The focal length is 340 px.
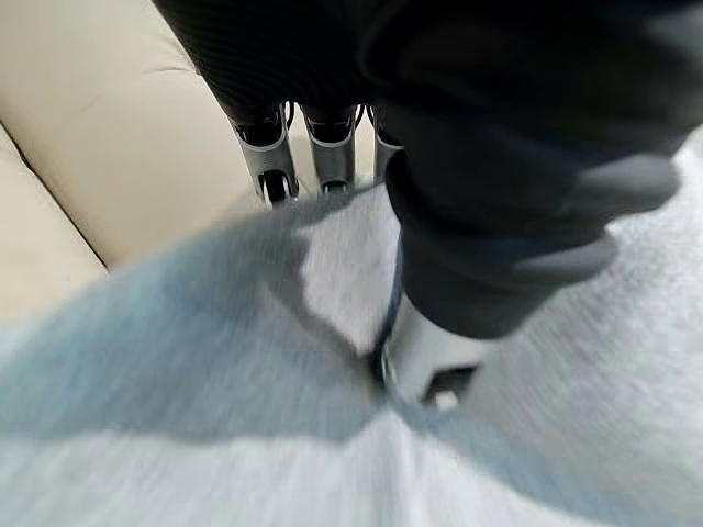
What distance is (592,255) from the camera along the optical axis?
61 mm

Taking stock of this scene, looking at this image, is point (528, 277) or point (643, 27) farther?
point (528, 277)

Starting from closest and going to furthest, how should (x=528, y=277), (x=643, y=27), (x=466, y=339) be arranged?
(x=643, y=27) < (x=528, y=277) < (x=466, y=339)

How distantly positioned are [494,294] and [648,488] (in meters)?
0.081

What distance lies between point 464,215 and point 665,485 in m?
0.105

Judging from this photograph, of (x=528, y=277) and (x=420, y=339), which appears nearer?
(x=528, y=277)

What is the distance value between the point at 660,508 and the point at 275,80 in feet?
0.503

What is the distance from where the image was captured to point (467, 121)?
5.1 cm

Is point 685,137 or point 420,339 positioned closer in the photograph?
point 685,137

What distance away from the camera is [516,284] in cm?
6.4

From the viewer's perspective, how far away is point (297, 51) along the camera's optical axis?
72mm

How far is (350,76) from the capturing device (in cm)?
7.6

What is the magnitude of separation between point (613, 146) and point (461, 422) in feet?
0.260

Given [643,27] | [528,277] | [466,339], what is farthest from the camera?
[466,339]

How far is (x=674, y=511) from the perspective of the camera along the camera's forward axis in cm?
9.6

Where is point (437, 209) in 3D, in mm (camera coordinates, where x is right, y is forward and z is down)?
(14, 63, -14)

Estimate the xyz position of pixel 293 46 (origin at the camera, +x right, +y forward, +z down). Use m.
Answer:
(-0.014, 0.072, -0.049)

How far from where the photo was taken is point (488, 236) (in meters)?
0.061

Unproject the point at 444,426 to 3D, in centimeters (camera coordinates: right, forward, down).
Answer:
(2.5, 9.9, 4.1)

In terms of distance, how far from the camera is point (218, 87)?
0.283 feet

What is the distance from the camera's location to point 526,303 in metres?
0.075

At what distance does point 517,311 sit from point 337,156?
0.278ft
